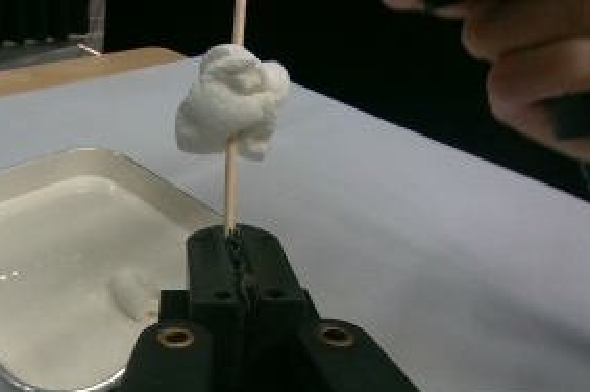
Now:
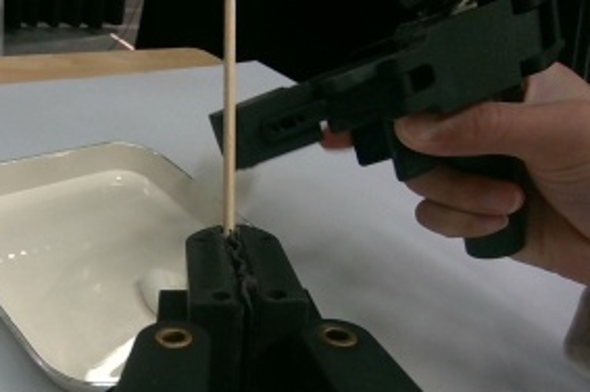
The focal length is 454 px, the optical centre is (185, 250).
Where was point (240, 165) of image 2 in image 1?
moved
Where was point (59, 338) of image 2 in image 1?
[30, 352]
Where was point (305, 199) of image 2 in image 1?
[276, 183]
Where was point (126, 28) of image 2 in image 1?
[91, 36]
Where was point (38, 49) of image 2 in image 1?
[7, 67]
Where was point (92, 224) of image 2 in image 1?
[59, 233]
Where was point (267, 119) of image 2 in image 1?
moved
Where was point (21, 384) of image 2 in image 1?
out of view
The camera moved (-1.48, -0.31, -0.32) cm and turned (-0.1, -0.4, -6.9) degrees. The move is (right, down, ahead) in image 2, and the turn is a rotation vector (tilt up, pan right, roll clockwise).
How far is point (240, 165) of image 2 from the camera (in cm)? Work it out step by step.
Match in image 1: it moved, so can't triangulate
Estimated depth ≈ 18.4 cm
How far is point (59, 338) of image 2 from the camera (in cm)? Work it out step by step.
Match in image 1: (30, 352)
Lens distortion: small
With the camera's turn undone = (30, 352) rotated by (0.1, 0.4, 6.9) degrees = (23, 332)
Disparity in x = 23 - 59 = -36 px
Pixels from centre = 23 - 185 = -162 px
Depth = (focal length × move right - pixels from centre × move ahead) / disparity = (454 × (-1.48) - (-162) × (-0.32)) / (-36) = (-671.92 - 51.84) / (-36) = -723.76 / (-36) = 20.1 cm
